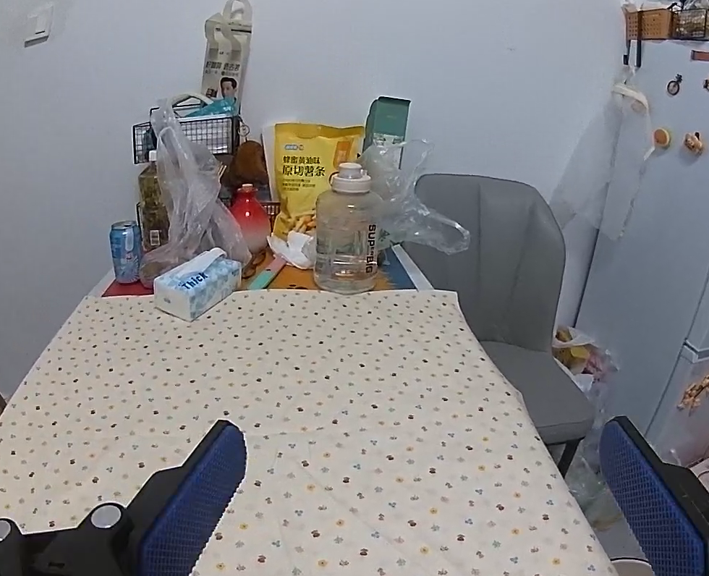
depth at the crumpled white scrap at pixel (294, 252): 36.6 inches
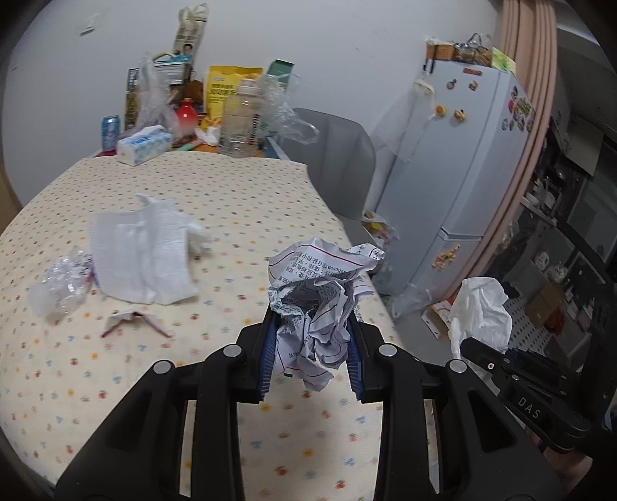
depth at the flat white paper towel at pixel (142, 249): 6.8 inches
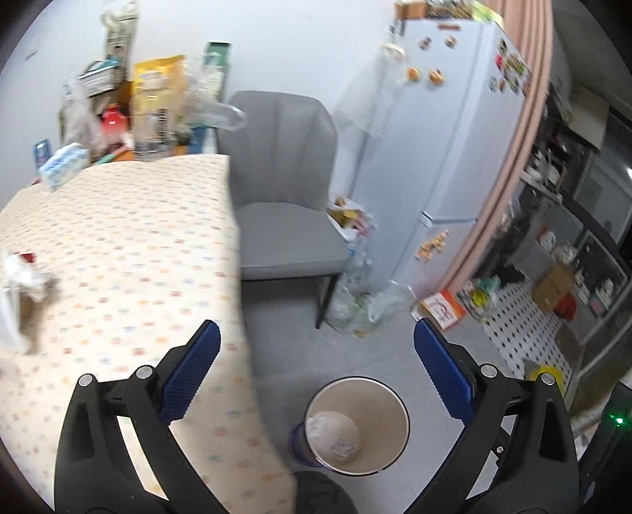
depth at the patterned tablecloth at pixel (119, 245): 9.5 inches
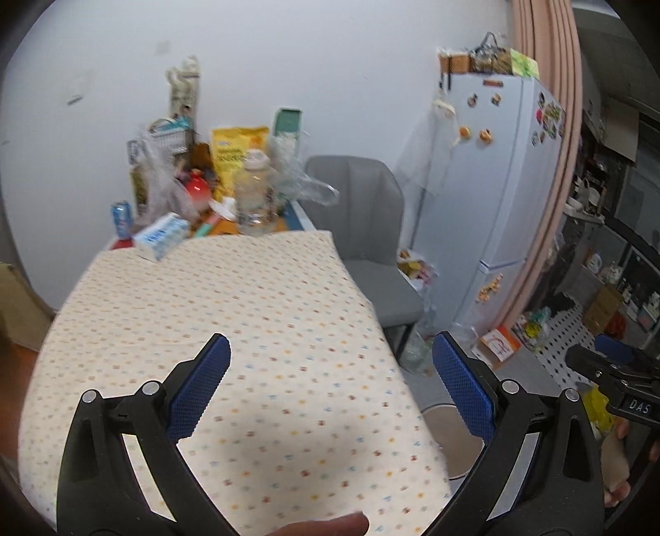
depth at the blue can at pixel (122, 219): 21.8 inches
